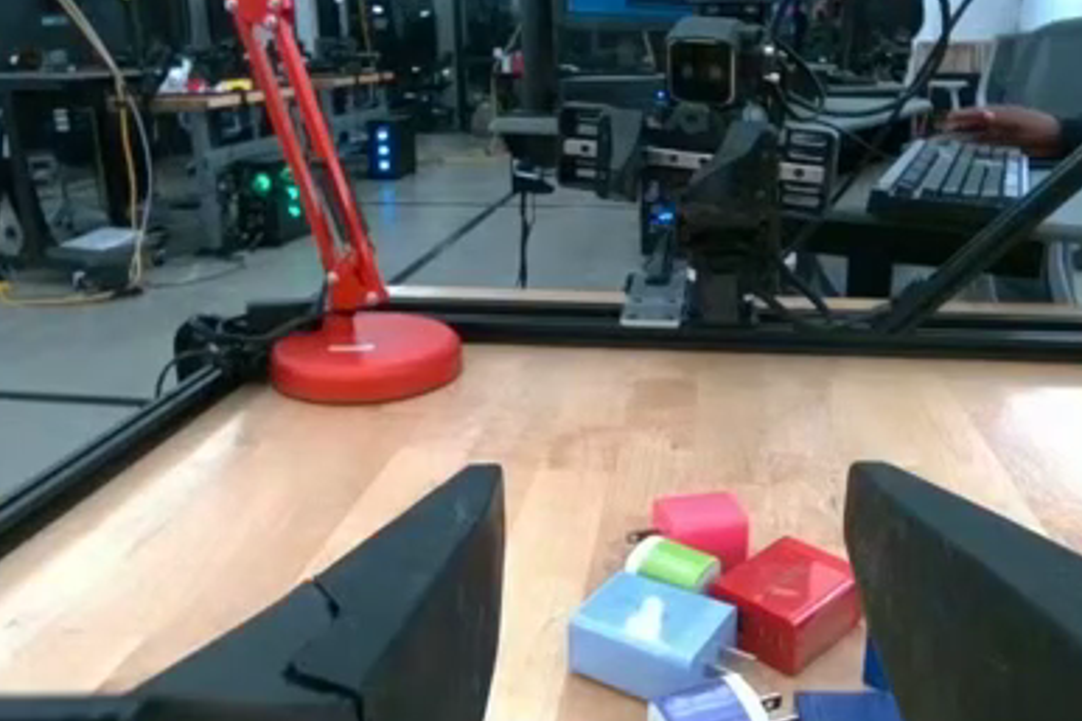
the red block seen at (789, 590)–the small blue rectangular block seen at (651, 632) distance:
2.6 in
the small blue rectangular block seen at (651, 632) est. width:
2.3 in
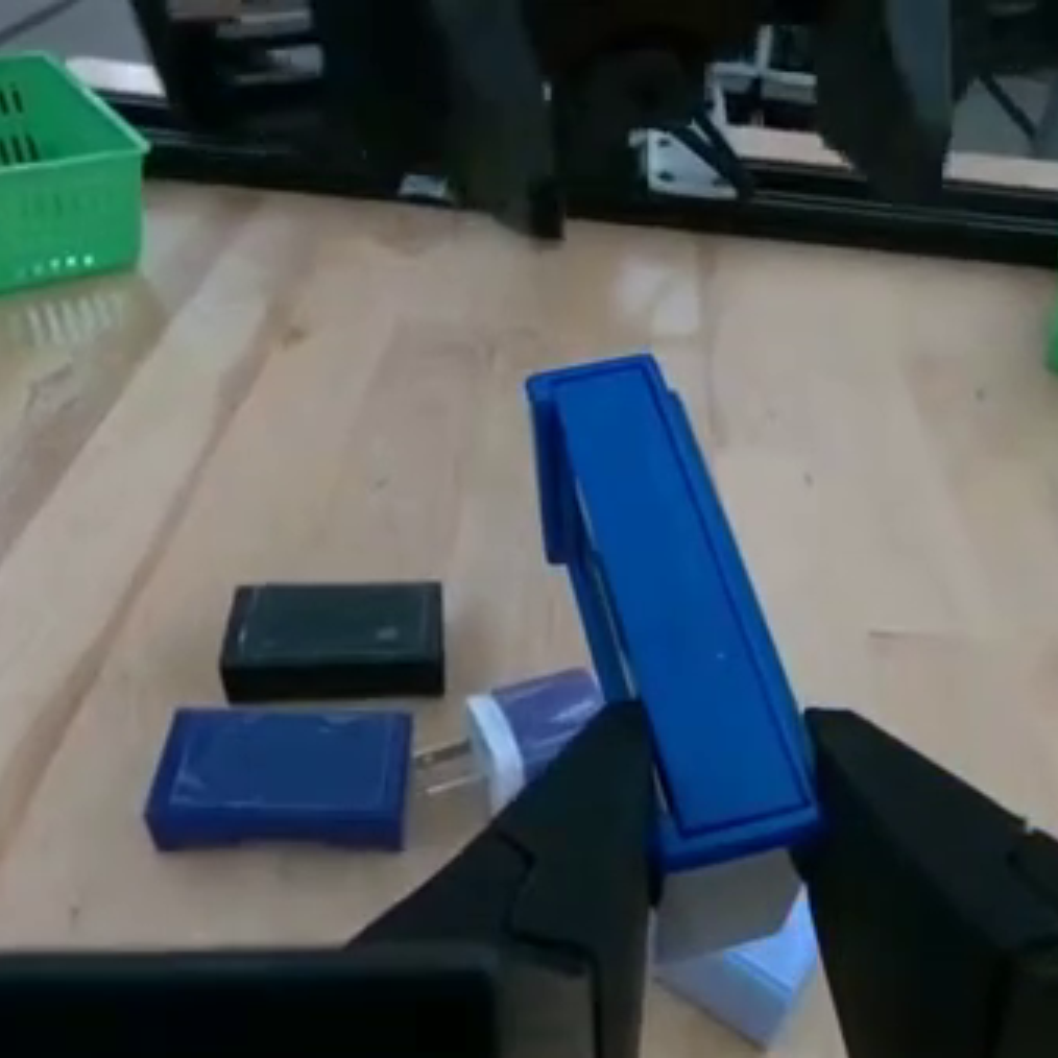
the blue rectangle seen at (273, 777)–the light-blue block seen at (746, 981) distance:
4.9 in
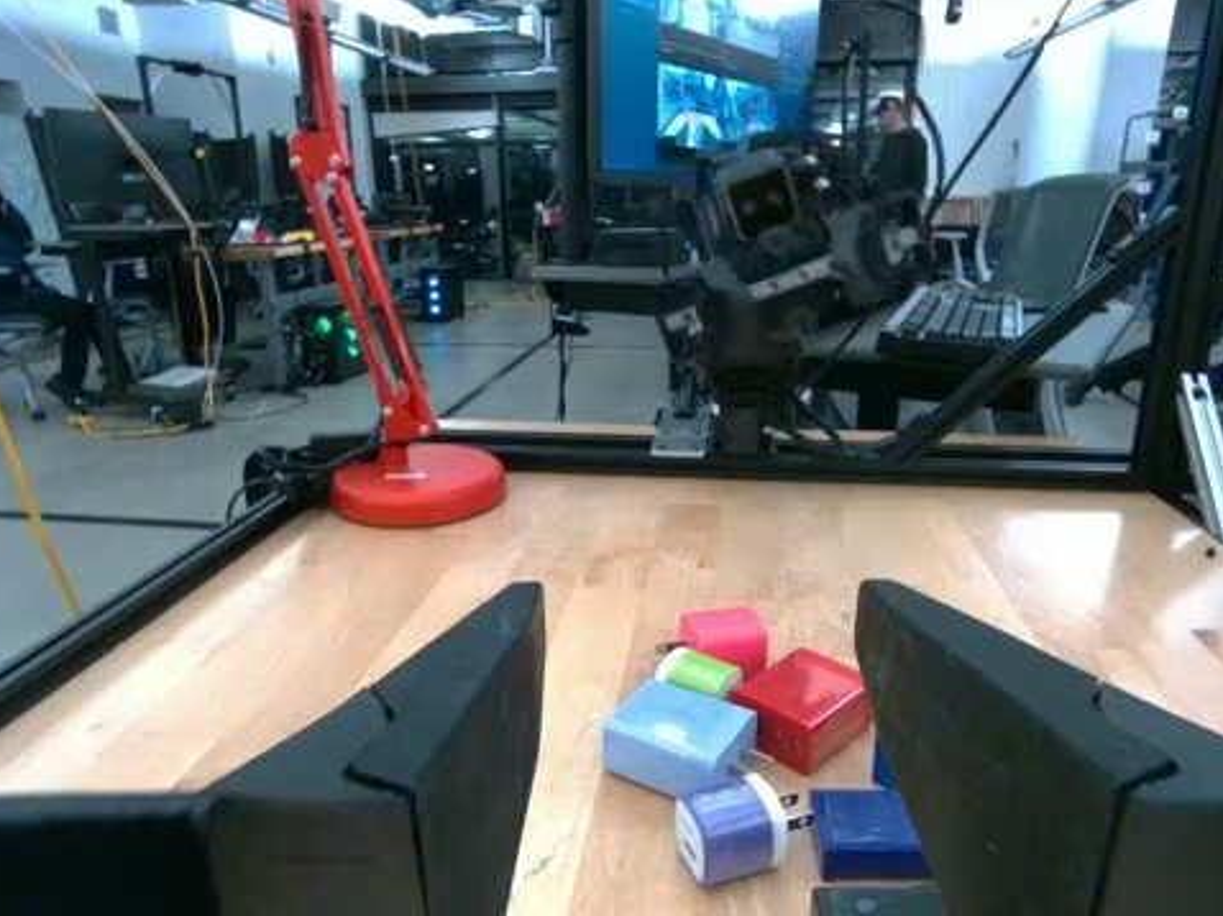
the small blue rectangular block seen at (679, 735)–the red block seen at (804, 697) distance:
2.6 in
